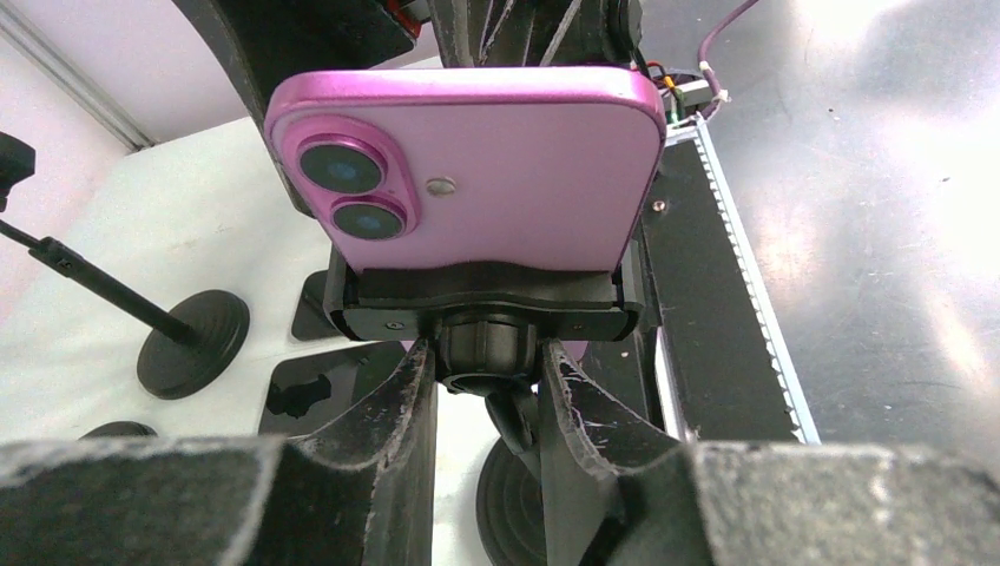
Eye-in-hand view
### Along whichever side is longest, how long is the purple phone? Measure in inches. Answer in JSON.
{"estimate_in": 2.6}

### What's the z-distance of the purple phone from the camera? Measure in inches. Answer in JSON.
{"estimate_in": 3.6}

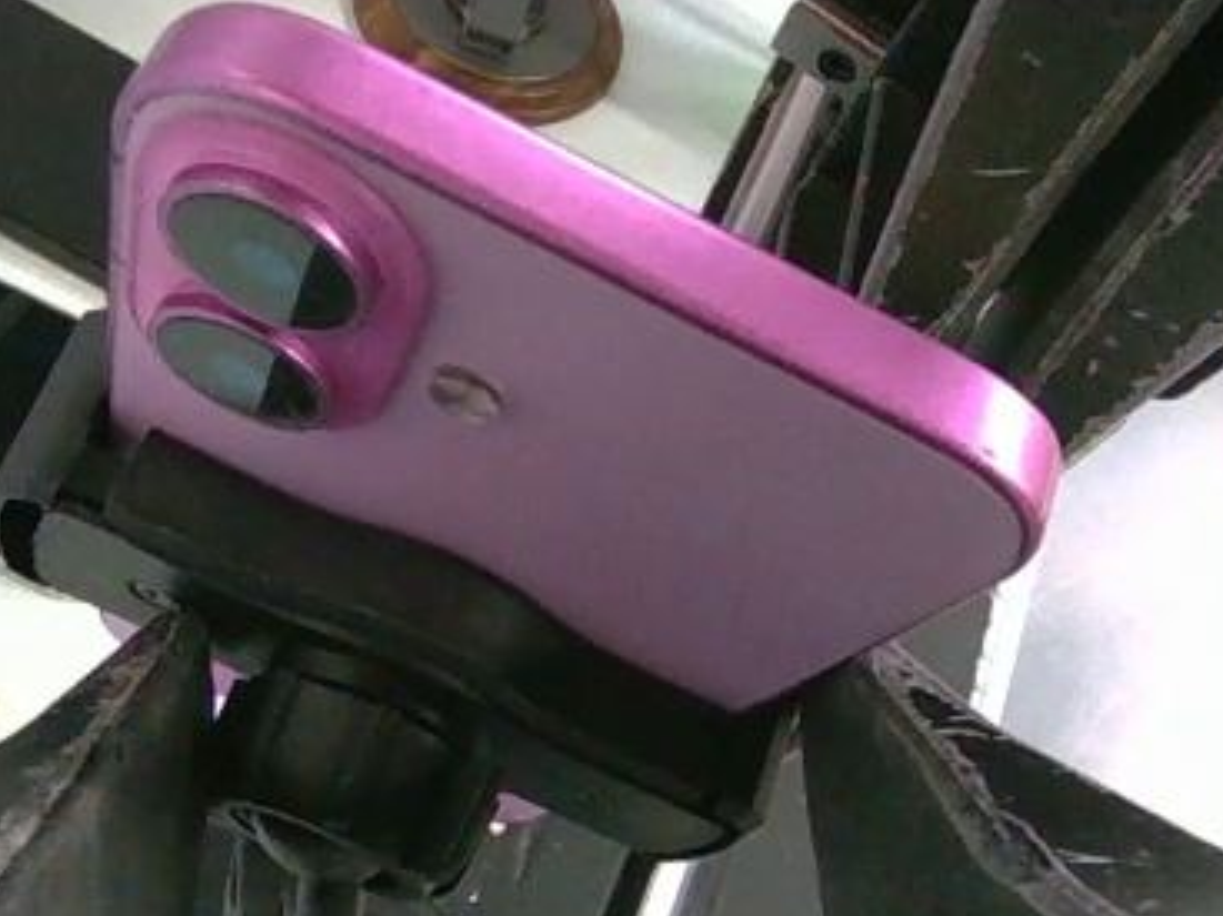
### What's the z-distance of the purple phone from the camera? Measure in inches. Answer in JSON.
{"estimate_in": 4.0}

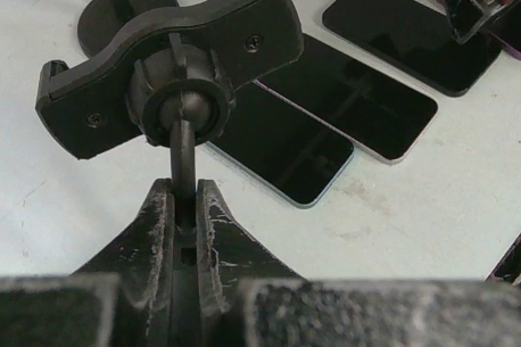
### What's the z-distance of the phone at pixel (375, 18) from the camera? Measure in inches. Answer in JSON.
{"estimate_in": 17.9}

